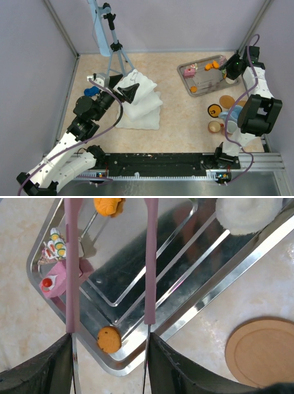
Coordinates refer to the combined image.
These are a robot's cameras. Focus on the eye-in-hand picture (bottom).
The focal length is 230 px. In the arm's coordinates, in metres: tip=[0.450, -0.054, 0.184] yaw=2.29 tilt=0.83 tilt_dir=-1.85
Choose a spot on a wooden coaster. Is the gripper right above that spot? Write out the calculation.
Wooden coaster: pixel (273, 352)
Where the gripper would land: (179, 299)
Error right in the image ~ 0.107 m
Error up in the image ~ -0.048 m
Image right, in the arm's axes = (cos(yaw), sin(yaw)) = (cos(2.29), sin(2.29)) = (-0.659, 0.752)
Image up, in the arm's axes = (-sin(yaw), cos(yaw)) = (-0.752, -0.659)
Move = error right * image right + error up * image up = 0.107 * (-0.659, 0.752) + (-0.048) * (-0.752, -0.659) = (-0.034, 0.112) m
Target = tip + move = (0.450, -0.054) + (-0.034, 0.112) = (0.416, 0.058) m
Length of the move = sqrt((-0.034)**2 + 0.112**2) = 0.117 m
Lined up (within 0.02 m)? 0.117 >= 0.02, so no
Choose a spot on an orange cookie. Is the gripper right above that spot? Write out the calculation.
Orange cookie: pixel (109, 340)
Where the gripper would land: (179, 299)
Error right in the image ~ -0.102 m
Error up in the image ~ -0.073 m
Image right, in the arm's axes = (cos(yaw), sin(yaw)) = (cos(2.29), sin(2.29)) = (-0.659, 0.752)
Image up, in the arm's axes = (-sin(yaw), cos(yaw)) = (-0.752, -0.659)
Move = error right * image right + error up * image up = -0.102 * (-0.659, 0.752) + (-0.073) * (-0.752, -0.659) = (0.122, -0.029) m
Target = tip + move = (0.450, -0.054) + (0.122, -0.029) = (0.572, -0.083) m
Length of the move = sqrt(0.122**2 + (-0.029)**2) = 0.125 m
Lined up (within 0.02 m)? 0.125 >= 0.02, so no
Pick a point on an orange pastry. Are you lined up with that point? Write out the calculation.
Orange pastry: pixel (107, 199)
Where the gripper would land: (179, 299)
Error right in the image ~ -0.090 m
Error up in the image ~ 0.123 m
Image right, in the arm's axes = (cos(yaw), sin(yaw)) = (cos(2.29), sin(2.29)) = (-0.659, 0.752)
Image up, in the arm's axes = (-sin(yaw), cos(yaw)) = (-0.752, -0.659)
Move = error right * image right + error up * image up = -0.090 * (-0.659, 0.752) + 0.123 * (-0.752, -0.659) = (-0.033, -0.149) m
Target = tip + move = (0.450, -0.054) + (-0.033, -0.149) = (0.417, -0.203) m
Length of the move = sqrt((-0.033)**2 + (-0.149)**2) = 0.153 m
Lined up (within 0.02 m)? 0.153 >= 0.02, so no
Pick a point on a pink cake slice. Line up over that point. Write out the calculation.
Pink cake slice: pixel (58, 279)
Where the gripper would land: (179, 299)
Error right in the image ~ -0.168 m
Error up in the image ~ 0.019 m
Image right, in the arm's axes = (cos(yaw), sin(yaw)) = (cos(2.29), sin(2.29)) = (-0.659, 0.752)
Image up, in the arm's axes = (-sin(yaw), cos(yaw)) = (-0.752, -0.659)
Move = error right * image right + error up * image up = -0.168 * (-0.659, 0.752) + 0.019 * (-0.752, -0.659) = (0.096, -0.139) m
Target = tip + move = (0.450, -0.054) + (0.096, -0.139) = (0.546, -0.193) m
Length of the move = sqrt(0.096**2 + (-0.139)**2) = 0.169 m
Lined up before moving (within 0.02 m)? 0.169 >= 0.02, so no
